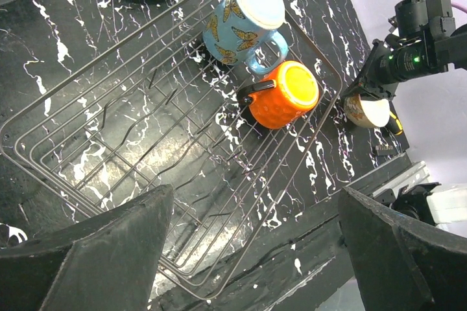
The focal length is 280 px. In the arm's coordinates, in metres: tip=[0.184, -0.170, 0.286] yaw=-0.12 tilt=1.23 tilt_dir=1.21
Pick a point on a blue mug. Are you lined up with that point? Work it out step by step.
Blue mug: at (246, 22)
Where the gripper would land if it went straight down: (144, 219)
Offset right in the picture ≈ 0.074 m
Offset up in the picture ≈ 0.254 m
Picture right, in the arm's axes = (cos(yaw), sin(yaw)) = (cos(-0.12), sin(-0.12)) = (0.993, -0.120)
Picture up, in the arm's axes = (-sin(yaw), cos(yaw)) = (0.120, 0.993)
Move = offset right * picture right + offset up * picture up = 0.074 * (0.993, -0.120) + 0.254 * (0.120, 0.993) = (0.104, 0.243) m
Target = tip + move = (0.184, -0.170) + (0.104, 0.243) = (0.288, 0.073) m
Distance to move = sqrt(0.104^2 + 0.243^2) = 0.264 m
Lined up (within 0.02 m)? 0.264 >= 0.02, so no
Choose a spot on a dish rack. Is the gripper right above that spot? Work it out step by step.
Dish rack: at (141, 126)
Where the gripper would land if it went straight down: (144, 219)
Offset right in the picture ≈ -0.020 m
Offset up in the picture ≈ 0.130 m
Picture right, in the arm's axes = (cos(yaw), sin(yaw)) = (cos(-0.12), sin(-0.12)) = (0.993, -0.120)
Picture up, in the arm's axes = (-sin(yaw), cos(yaw)) = (0.120, 0.993)
Move = offset right * picture right + offset up * picture up = -0.020 * (0.993, -0.120) + 0.130 * (0.120, 0.993) = (-0.004, 0.131) m
Target = tip + move = (0.184, -0.170) + (-0.004, 0.131) = (0.180, -0.039) m
Distance to move = sqrt((-0.004)^2 + 0.131^2) = 0.131 m
Lined up (within 0.02 m)? 0.131 >= 0.02, so no
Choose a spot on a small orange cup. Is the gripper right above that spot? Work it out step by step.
Small orange cup: at (281, 97)
Where the gripper would land if it went straight down: (144, 219)
Offset right in the picture ≈ 0.150 m
Offset up in the picture ≈ 0.175 m
Picture right, in the arm's axes = (cos(yaw), sin(yaw)) = (cos(-0.12), sin(-0.12)) = (0.993, -0.120)
Picture up, in the arm's axes = (-sin(yaw), cos(yaw)) = (0.120, 0.993)
Move = offset right * picture right + offset up * picture up = 0.150 * (0.993, -0.120) + 0.175 * (0.120, 0.993) = (0.170, 0.156) m
Target = tip + move = (0.184, -0.170) + (0.170, 0.156) = (0.354, -0.014) m
Distance to move = sqrt(0.170^2 + 0.156^2) = 0.231 m
Lined up (within 0.02 m)? 0.231 >= 0.02, so no
